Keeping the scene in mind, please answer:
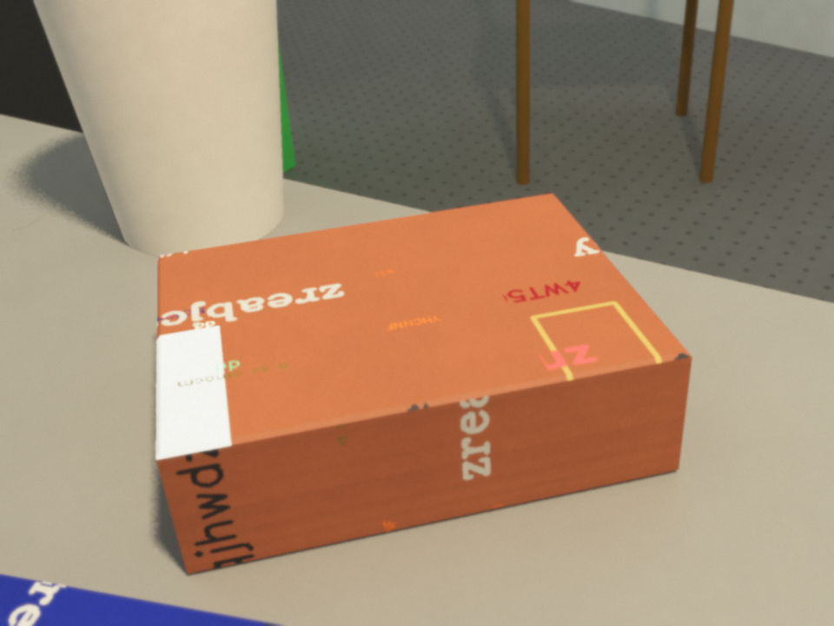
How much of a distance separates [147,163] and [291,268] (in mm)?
73

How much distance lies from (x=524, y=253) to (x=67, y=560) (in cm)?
10.9

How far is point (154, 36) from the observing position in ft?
0.75

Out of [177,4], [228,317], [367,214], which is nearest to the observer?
[228,317]

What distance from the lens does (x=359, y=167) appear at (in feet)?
6.96

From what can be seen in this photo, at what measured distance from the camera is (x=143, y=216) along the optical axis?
0.26 m

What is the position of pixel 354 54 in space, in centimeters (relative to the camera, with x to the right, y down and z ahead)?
(-18.9, -78.5, 284.3)

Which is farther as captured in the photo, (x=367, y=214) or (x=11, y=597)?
(x=367, y=214)

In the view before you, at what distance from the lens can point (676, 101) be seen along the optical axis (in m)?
2.35

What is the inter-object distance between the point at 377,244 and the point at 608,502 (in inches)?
2.94

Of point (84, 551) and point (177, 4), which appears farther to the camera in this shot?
point (177, 4)

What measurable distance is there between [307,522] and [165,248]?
0.13 metres

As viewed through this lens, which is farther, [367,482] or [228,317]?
[228,317]

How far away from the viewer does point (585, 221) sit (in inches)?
72.20

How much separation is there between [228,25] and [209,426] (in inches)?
4.77

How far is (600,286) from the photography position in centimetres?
18.7

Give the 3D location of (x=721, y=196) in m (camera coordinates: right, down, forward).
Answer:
(0.614, -0.234, 1.888)

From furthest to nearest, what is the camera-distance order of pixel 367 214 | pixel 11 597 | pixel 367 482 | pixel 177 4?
1. pixel 367 214
2. pixel 177 4
3. pixel 367 482
4. pixel 11 597

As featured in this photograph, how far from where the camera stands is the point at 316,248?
208 mm

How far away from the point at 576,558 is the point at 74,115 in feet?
5.51

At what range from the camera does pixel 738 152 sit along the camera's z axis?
2.07m

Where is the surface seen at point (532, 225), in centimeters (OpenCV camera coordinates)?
(2.6, -2.0, 21.1)

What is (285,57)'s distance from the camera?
9.368 ft
